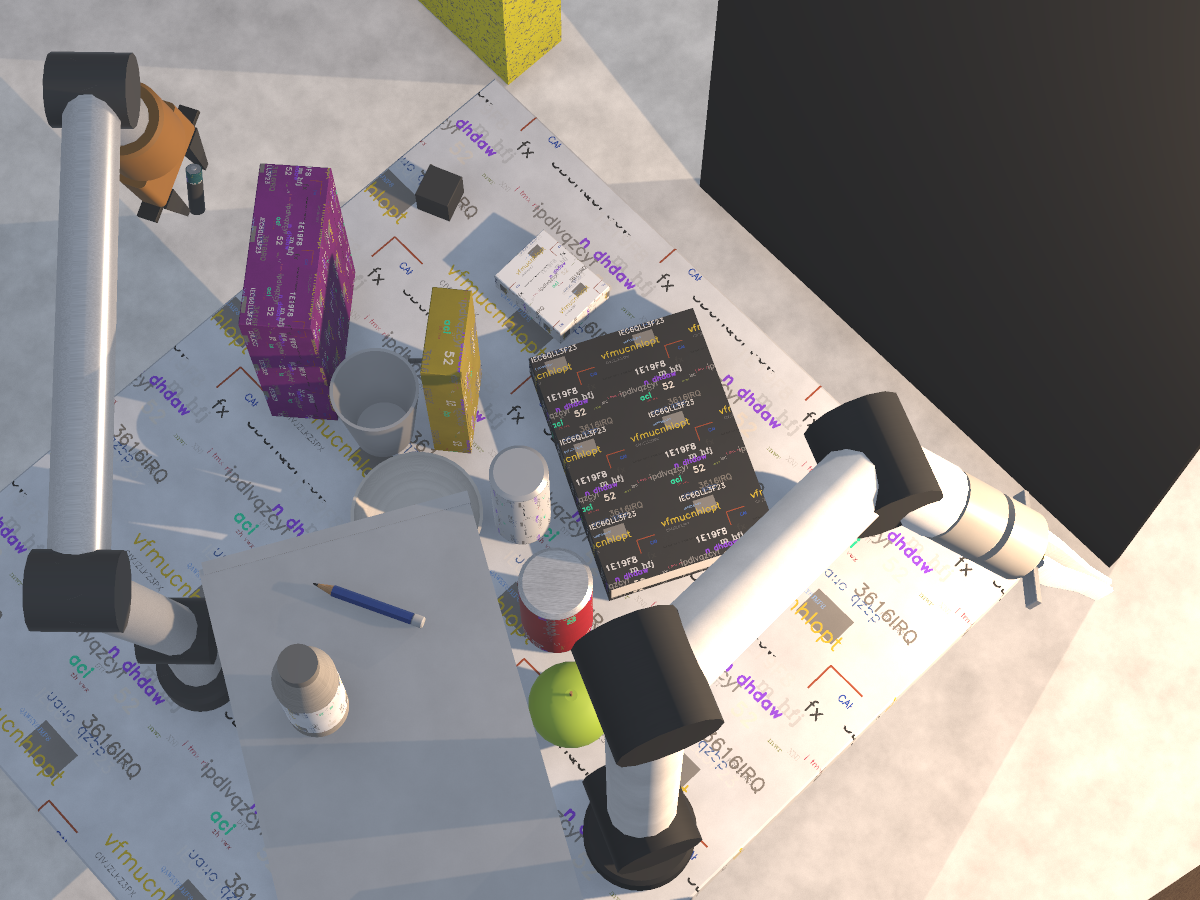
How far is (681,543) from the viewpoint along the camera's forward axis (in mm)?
2114

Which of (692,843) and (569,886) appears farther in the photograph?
(692,843)

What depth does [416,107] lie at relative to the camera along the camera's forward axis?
3138 mm

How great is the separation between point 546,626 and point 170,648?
334mm

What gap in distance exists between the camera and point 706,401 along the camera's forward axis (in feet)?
7.089

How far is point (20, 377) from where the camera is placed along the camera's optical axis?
3.003 metres

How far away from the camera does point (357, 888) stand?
175.9cm

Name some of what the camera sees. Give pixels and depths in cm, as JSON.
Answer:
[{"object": "box", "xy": [297, 289], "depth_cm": 199.0}, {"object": "pencil", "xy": [373, 605], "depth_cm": 182.5}]

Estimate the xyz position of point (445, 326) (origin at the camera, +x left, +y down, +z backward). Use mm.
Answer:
(135, -108, -2007)

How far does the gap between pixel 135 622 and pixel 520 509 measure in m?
0.443

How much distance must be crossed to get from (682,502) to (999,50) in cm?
54.6

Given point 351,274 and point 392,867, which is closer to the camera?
point 392,867

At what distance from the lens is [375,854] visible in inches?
69.59

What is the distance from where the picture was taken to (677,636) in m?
1.512

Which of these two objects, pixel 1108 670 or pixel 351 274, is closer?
pixel 351 274

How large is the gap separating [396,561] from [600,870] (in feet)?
1.205

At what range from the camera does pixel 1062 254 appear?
242.7cm

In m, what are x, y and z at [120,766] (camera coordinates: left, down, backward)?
(0.432, 0.285, -2.077)
